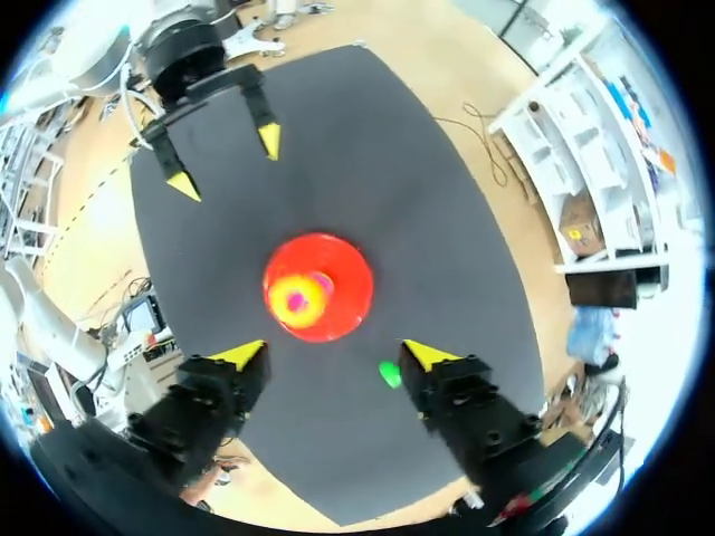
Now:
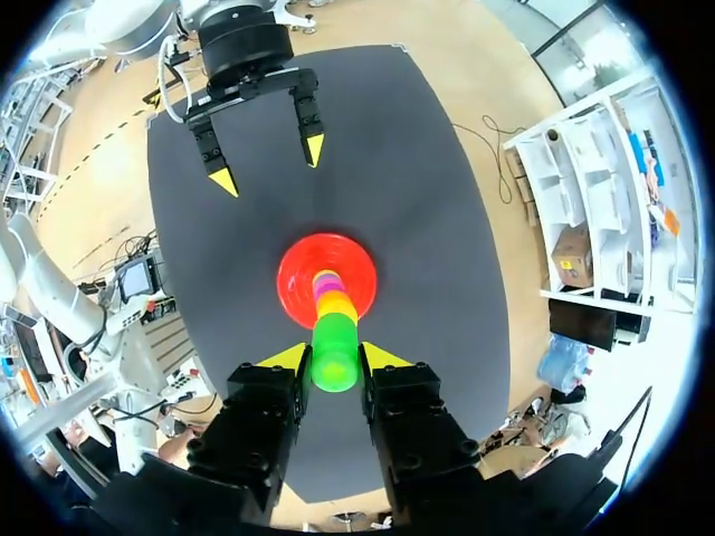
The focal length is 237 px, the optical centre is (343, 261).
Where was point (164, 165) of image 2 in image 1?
[147, 196]
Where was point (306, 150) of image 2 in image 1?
[263, 143]
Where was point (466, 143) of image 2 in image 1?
[451, 133]
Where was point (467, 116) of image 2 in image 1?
[448, 108]
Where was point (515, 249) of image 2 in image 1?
[521, 231]
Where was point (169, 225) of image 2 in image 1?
[156, 252]
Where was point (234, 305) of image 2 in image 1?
[227, 325]
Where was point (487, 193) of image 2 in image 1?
[482, 179]
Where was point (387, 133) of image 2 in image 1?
[358, 125]
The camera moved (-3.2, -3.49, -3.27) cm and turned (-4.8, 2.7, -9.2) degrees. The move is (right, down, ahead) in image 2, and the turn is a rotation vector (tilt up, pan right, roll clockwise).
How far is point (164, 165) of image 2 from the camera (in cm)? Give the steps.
Match in image 1: (147, 196)
Lens distortion: too large to triangulate
Depth ~ 36.4 cm
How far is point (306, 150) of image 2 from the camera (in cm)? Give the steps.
Match in image 1: (263, 143)
Lens distortion: too large to triangulate
Depth ~ 23.4 cm
